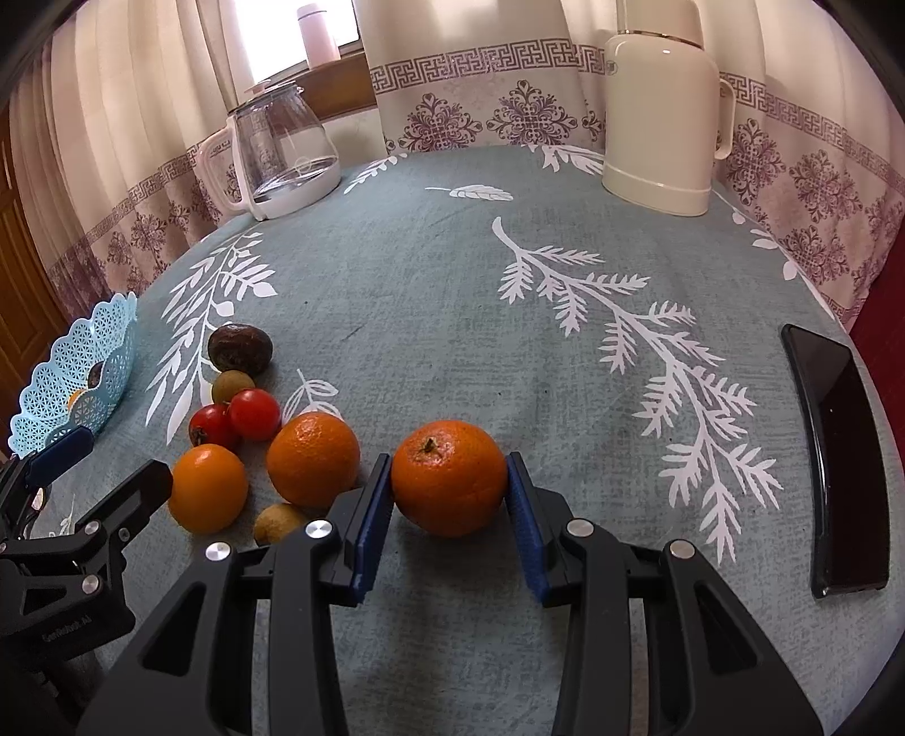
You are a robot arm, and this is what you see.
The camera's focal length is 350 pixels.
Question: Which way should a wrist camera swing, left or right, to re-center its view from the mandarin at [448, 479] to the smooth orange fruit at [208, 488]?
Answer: left

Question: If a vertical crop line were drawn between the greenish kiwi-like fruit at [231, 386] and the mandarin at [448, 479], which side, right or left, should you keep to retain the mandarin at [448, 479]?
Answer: right

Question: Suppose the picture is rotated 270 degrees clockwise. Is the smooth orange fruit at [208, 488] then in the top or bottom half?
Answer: bottom

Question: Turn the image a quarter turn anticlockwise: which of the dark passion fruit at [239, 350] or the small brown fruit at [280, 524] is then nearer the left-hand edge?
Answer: the dark passion fruit

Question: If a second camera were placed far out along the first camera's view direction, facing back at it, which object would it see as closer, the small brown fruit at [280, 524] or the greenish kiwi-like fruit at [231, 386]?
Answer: the greenish kiwi-like fruit

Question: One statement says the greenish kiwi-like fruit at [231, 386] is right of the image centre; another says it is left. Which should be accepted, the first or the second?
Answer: the second

